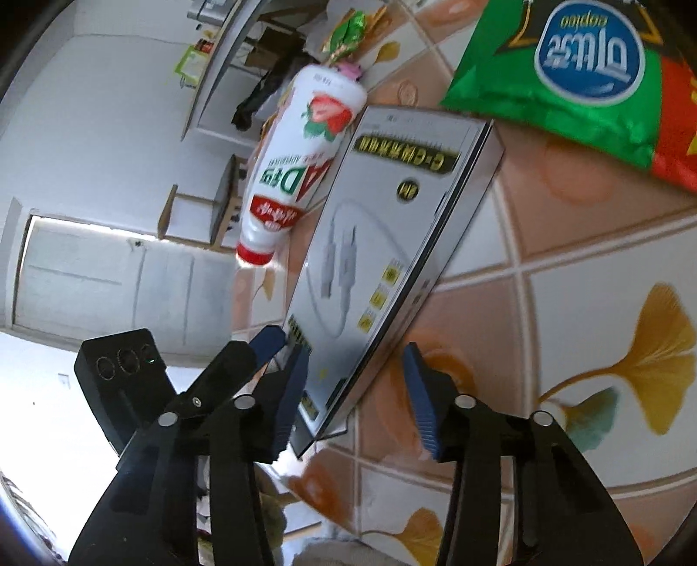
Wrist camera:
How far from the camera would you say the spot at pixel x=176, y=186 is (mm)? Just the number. 1179
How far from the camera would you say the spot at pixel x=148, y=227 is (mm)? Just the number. 1234
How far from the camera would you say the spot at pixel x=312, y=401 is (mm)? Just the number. 135
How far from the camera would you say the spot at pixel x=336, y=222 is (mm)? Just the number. 132
